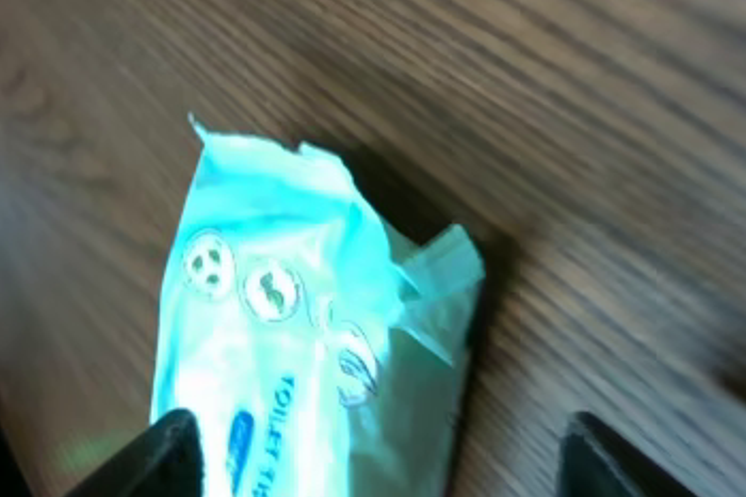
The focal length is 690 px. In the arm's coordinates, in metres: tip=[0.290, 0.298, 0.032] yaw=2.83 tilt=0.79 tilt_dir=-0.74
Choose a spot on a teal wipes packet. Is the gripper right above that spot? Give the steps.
Teal wipes packet: pixel (314, 308)
Going straight down, the gripper lands at: (538, 365)
Error right in the picture ≈ -0.032 m
Error up in the picture ≈ 0.010 m
Picture right, in the arm's axes = (cos(yaw), sin(yaw)) = (cos(2.83), sin(2.83)) = (-0.952, 0.307)
Picture up, in the arm's axes = (-sin(yaw), cos(yaw)) = (-0.307, -0.952)
Move = error right × picture right + error up × picture up = -0.032 × (-0.952, 0.307) + 0.010 × (-0.307, -0.952) = (0.027, -0.019) m
Target = tip + move = (0.290, 0.298) + (0.027, -0.019) = (0.317, 0.279) m
Length of the move = √(0.027² + (-0.019)²) = 0.033 m
Lined up (within 0.02 m)? 0.033 ≥ 0.02, so no
